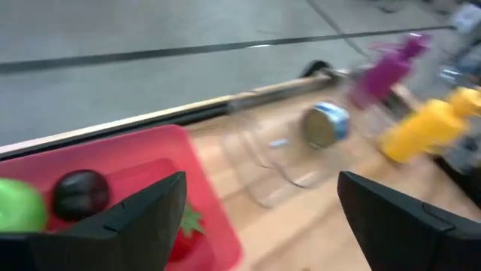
Query: depth of the dark plum at (80, 193)
Roughly is fine.
Result: 26 centimetres
Query: depth of the small blue tin at (324, 124)
Roughly is fine.
Result: 42 centimetres
Query: depth of the red tray at (215, 226)
Roughly is fine.
Result: 29 centimetres
Query: depth of the green apple at (18, 207)
Roughly is fine.
Result: 22 centimetres
Query: Alignment to the dark plum at (80, 193), two components please: lateral and vertical. Roughly is fine.
Result: 18 centimetres left / 9 centimetres down
